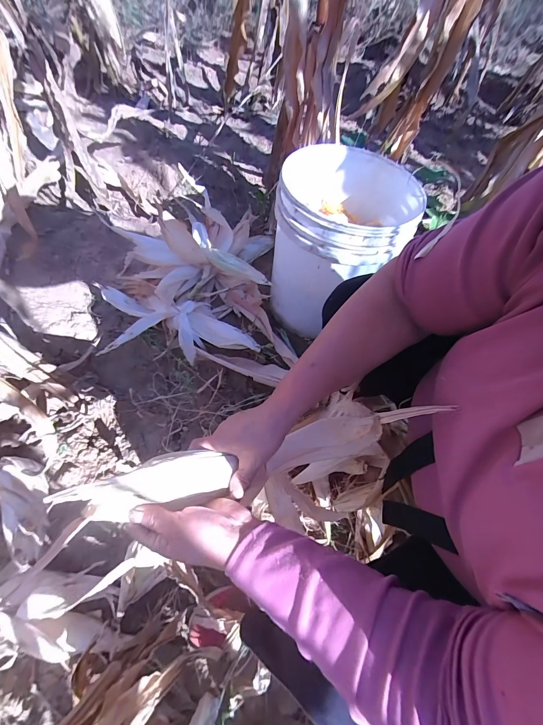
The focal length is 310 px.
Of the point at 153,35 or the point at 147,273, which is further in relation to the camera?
the point at 153,35

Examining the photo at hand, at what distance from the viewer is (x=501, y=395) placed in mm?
247

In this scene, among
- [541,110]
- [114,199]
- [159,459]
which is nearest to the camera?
[159,459]

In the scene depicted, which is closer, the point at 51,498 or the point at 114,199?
the point at 51,498

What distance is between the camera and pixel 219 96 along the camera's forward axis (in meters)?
1.47

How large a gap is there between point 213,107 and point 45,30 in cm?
65.5

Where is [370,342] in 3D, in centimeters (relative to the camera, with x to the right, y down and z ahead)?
(11.9, -2.5, 37.4)

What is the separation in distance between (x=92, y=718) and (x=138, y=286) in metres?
0.83

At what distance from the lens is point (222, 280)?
924mm

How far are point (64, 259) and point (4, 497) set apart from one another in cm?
69.6

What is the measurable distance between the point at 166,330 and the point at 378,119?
2.764ft

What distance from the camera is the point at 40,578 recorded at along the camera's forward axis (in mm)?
639

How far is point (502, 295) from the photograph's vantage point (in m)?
0.25

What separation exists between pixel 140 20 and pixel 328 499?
7.460 feet

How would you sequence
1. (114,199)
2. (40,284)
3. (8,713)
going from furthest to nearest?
(114,199) > (40,284) > (8,713)

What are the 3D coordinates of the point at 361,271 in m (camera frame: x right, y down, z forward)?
(0.185, -0.187, 0.639)

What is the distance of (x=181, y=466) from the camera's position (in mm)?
333

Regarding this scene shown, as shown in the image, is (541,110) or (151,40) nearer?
(541,110)

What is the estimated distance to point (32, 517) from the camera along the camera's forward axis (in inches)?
26.29

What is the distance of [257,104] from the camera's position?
1432 mm

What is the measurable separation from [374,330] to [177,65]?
1.77 meters

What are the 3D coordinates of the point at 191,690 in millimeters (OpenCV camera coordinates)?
(-154, 628, 594)

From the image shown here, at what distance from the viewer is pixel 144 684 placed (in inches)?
17.20
